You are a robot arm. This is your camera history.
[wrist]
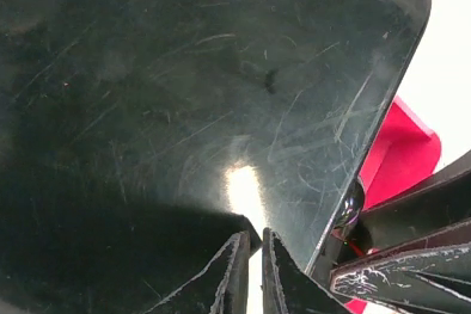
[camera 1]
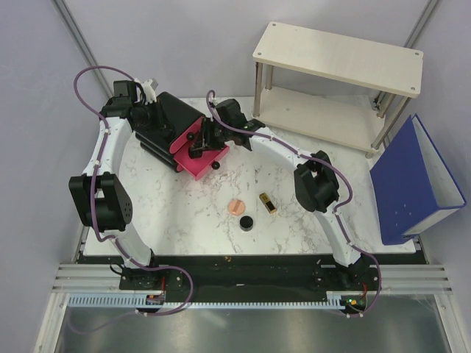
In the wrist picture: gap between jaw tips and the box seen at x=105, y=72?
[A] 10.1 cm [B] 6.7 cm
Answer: B
